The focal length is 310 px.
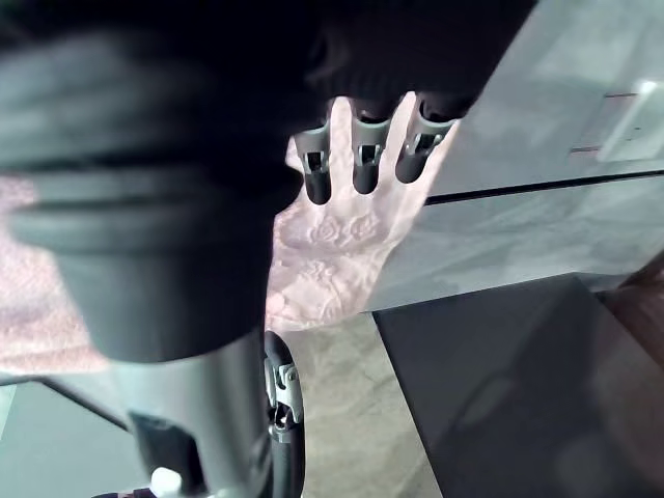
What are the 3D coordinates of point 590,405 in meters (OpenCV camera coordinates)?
(0.390, 0.212, 0.448)

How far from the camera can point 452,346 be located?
47.6 centimetres

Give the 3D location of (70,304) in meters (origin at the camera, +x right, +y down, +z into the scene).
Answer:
(-0.172, 0.030, 0.210)

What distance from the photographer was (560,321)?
0.533 m

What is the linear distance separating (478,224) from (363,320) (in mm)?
215

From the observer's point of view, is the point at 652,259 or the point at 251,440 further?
the point at 652,259

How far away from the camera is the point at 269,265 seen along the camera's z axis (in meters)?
0.066

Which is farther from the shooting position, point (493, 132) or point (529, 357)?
point (529, 357)

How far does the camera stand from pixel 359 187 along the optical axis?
0.600 ft

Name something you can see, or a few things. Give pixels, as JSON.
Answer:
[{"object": "towel", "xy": [332, 249]}]

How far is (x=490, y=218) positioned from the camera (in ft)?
1.186

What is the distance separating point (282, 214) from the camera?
0.218 meters

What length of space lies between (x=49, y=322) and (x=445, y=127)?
276 millimetres

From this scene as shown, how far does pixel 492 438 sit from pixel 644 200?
38.2 centimetres

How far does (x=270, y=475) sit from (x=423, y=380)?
416 mm

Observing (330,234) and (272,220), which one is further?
(330,234)

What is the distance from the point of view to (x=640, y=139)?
12.62 inches

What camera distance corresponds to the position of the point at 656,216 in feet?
1.496
